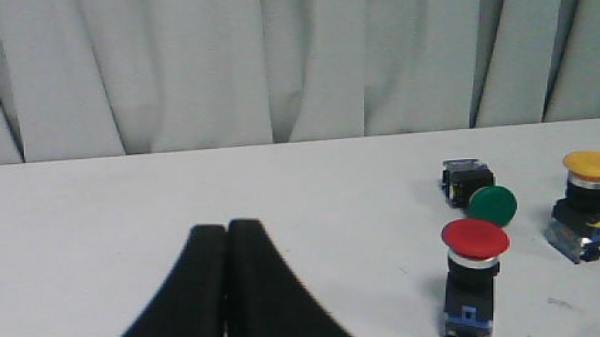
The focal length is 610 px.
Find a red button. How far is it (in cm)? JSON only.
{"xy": [480, 239], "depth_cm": 39.7}
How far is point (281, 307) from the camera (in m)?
0.090
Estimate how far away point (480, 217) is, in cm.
51.3
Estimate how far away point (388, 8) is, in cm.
63.4
